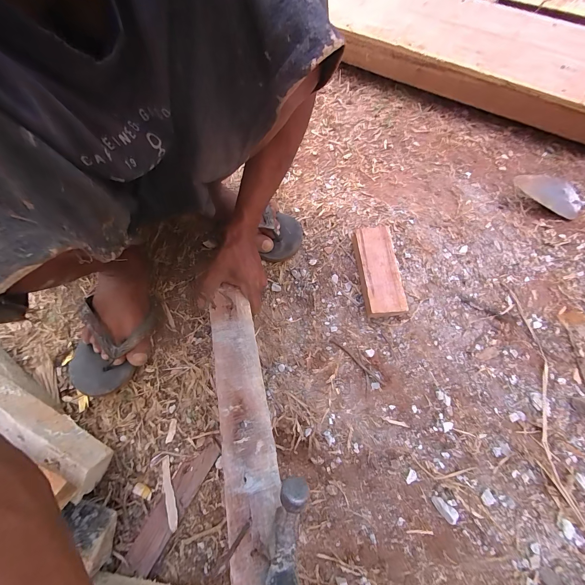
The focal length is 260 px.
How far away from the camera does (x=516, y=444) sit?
34.1 centimetres

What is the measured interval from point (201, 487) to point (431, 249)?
52.3cm

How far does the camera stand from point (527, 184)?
477 mm

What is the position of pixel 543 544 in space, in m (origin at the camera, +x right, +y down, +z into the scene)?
(0.291, 0.291, 0.300)

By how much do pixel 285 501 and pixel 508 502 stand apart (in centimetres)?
29.9

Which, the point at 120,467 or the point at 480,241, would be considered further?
the point at 480,241

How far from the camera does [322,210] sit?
0.512 m

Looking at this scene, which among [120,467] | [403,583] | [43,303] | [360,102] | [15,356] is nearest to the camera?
[403,583]

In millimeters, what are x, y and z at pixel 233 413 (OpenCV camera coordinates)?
(-67, 138, 294)

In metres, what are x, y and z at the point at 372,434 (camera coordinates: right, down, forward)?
(0.110, 0.196, 0.357)

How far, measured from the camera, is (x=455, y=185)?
538 millimetres

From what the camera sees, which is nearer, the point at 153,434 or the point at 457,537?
the point at 457,537

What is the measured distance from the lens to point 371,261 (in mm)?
421

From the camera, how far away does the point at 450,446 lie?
1.123ft

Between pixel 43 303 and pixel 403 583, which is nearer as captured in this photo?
pixel 403 583

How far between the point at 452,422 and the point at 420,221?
347 mm

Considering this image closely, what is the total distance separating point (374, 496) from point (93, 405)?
43.0 centimetres

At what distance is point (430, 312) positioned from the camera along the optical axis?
42.4 centimetres

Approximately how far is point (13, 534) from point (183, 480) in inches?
10.31

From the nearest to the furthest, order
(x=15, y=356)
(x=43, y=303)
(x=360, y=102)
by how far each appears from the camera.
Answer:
(x=15, y=356)
(x=43, y=303)
(x=360, y=102)

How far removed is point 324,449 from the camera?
1.169ft

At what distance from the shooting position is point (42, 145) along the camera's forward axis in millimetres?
144

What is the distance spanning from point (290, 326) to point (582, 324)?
1.487 ft
